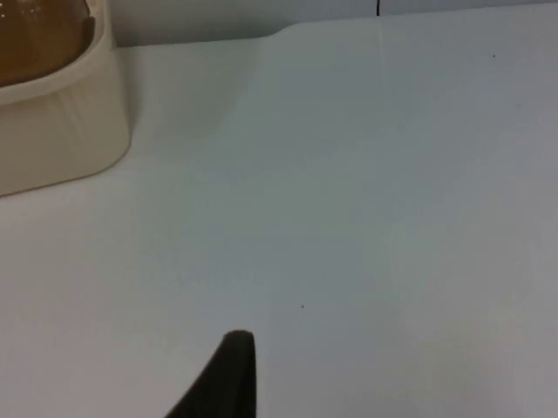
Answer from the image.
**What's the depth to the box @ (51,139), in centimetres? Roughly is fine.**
51 centimetres

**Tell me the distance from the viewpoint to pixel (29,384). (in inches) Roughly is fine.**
16 inches

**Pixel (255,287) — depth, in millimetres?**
455 millimetres

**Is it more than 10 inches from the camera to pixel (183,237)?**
Yes

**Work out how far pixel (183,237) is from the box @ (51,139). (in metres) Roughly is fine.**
0.16 metres

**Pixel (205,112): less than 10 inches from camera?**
No

